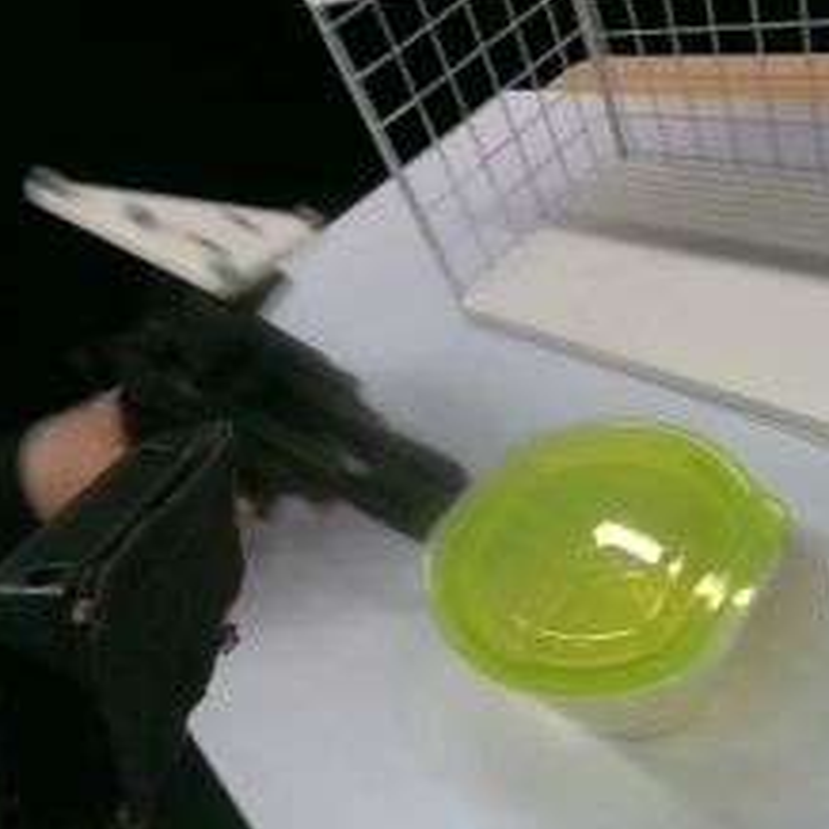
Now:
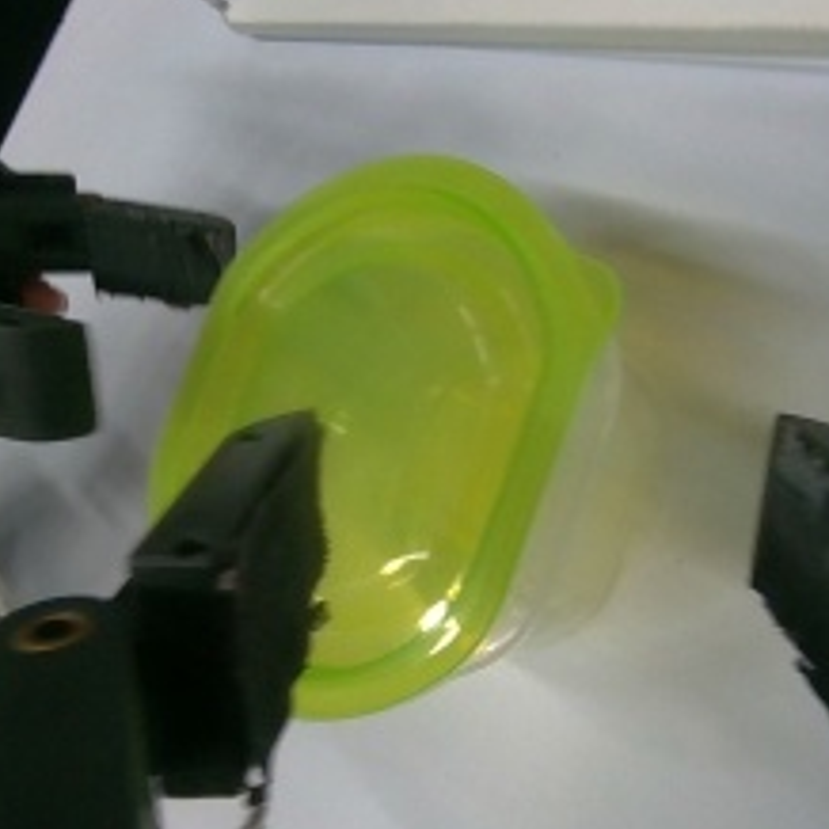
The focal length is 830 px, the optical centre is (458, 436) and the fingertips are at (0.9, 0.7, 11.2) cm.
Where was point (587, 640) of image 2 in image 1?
[675, 743]
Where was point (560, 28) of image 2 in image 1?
[714, 387]
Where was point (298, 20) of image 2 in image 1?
[516, 322]
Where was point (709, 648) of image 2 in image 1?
[765, 760]
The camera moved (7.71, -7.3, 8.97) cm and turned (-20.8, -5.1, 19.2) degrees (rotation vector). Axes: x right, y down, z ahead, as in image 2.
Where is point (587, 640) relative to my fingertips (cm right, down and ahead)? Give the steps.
Same point in image 1: (675, 743)
Lens distortion: small
With the camera's turn undone = (675, 743) rotated by (20.8, 5.1, -19.2) degrees = (782, 341)
Disparity in y = 341 - 640 = -299 px
Pixels from centre = 341 - 436 = -95 px
Depth = (focal length * move down - pixels from centre * move ahead) / disparity = (830 * (-7.3) - (-95) * 8.97) / (-299) = (-6059 - (-852.15)) / (-299) = -5206.85 / (-299) = 17.4 cm
Right of the camera = (x - centre x) * depth / focal length = (587 - 458) * 17.4 / 830 = 2.7 cm
Down from the camera = (y - centre y) * depth / focal length = (640 - 436) * 17.4 / 830 = 4.3 cm
From the fingertips = (right, down, depth) - fingertips = (2.7, 4.3, 17.4) - (0.9, 0.7, 11.2) = (1.8, 3.6, 6.2) cm
Would closing now pinch that exact spot? no
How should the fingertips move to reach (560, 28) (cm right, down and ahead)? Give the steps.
Same point in image 1: (714, 387)
Lens distortion: small
With the camera's turn undone = (714, 387) rotated by (20.8, 5.1, -19.2) degrees = (741, -51)
Disparity in x = 741 - 560 = 181 px
Pixels from centre = 741 - 458 = 283 px
Depth = (focal length * move right - pixels from centre * move ahead) / disparity = (830 * 7.71 - 283 * 8.97) / 181 = (6399.3 - 2538.51) / 181 = 3860.79 / 181 = 21.3 cm
Right of the camera = (x - centre x) * depth / focal length = (560 - 458) * 21.3 / 830 = 2.6 cm
Down from the camera = (y - centre y) * depth / focal length = (28 - 436) * 21.3 / 830 = -10.5 cm
From the fingertips = (right, down, depth) - fingertips = (2.6, -10.5, 21.3) - (0.9, 0.7, 11.2) = (1.7, -11.2, 10.1) cm
Would closing now pinch that exact spot? no
